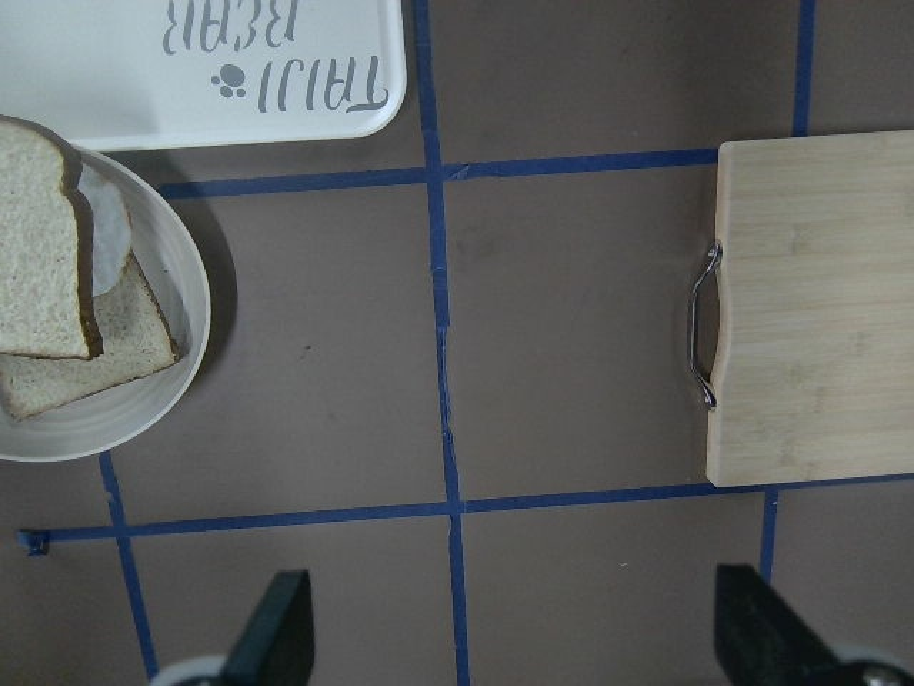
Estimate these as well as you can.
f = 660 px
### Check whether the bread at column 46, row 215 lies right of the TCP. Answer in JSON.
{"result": false}

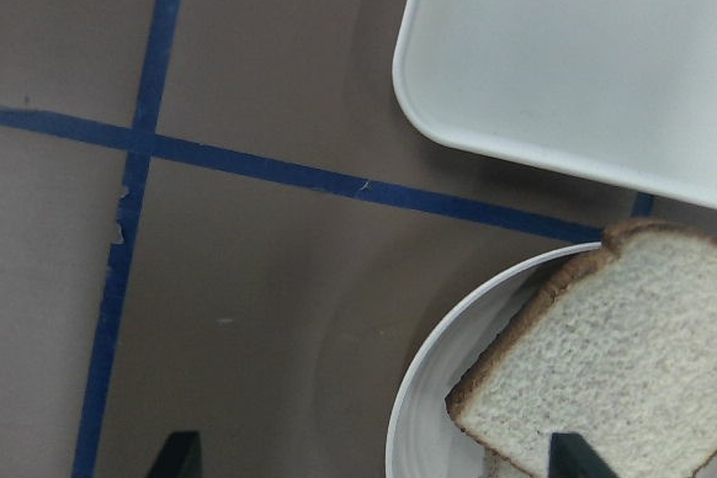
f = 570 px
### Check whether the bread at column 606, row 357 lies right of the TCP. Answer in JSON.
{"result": true}

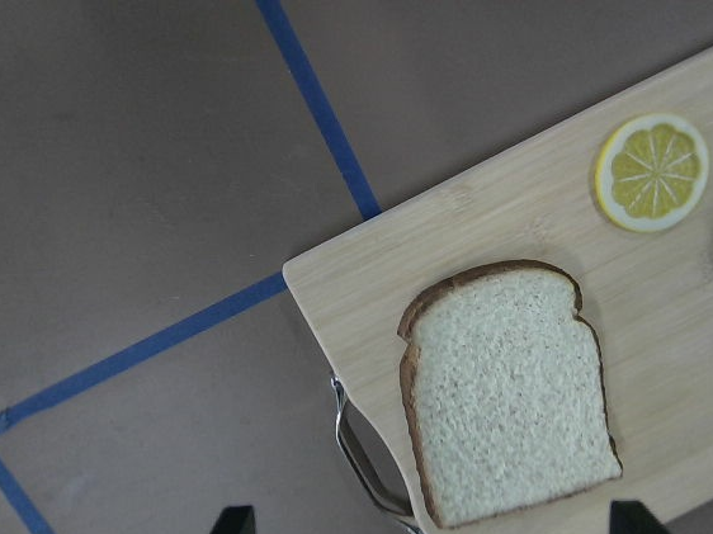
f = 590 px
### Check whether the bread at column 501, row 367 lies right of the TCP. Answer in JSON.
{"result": true}

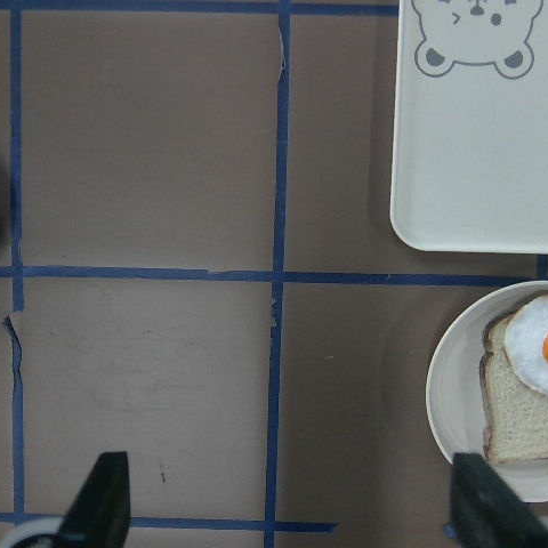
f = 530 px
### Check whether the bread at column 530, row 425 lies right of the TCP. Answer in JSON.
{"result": true}

